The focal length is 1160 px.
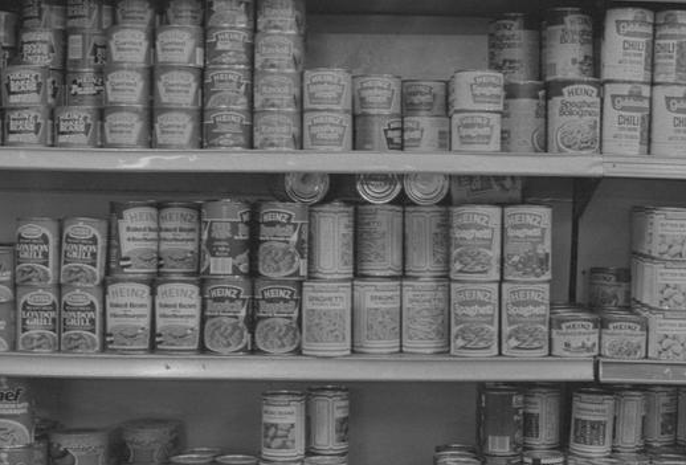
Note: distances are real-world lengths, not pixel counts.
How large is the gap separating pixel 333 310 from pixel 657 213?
730mm

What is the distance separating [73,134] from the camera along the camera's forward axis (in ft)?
8.48

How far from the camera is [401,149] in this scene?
257 centimetres

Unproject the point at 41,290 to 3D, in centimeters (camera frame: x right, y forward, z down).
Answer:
(-64, 258, 13)

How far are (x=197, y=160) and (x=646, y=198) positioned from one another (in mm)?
1135

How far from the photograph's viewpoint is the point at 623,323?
8.07 feet

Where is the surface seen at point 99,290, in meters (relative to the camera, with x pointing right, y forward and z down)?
(-0.52, 2.58, 0.13)

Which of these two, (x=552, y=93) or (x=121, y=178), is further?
(x=121, y=178)

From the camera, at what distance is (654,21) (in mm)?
2507

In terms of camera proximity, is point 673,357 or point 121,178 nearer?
point 673,357

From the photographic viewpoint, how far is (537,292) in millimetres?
2461

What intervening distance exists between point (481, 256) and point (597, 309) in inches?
14.5

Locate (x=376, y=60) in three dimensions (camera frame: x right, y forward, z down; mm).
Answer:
(88, 2956, -431)

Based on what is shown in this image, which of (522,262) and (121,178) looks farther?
(121,178)

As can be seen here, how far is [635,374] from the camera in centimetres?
243

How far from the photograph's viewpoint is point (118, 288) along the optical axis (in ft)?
8.37

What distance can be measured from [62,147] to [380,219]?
69 cm

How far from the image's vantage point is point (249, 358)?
2.51 meters

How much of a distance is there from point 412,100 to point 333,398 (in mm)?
675

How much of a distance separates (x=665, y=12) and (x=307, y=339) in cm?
105

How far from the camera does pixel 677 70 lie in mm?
2479
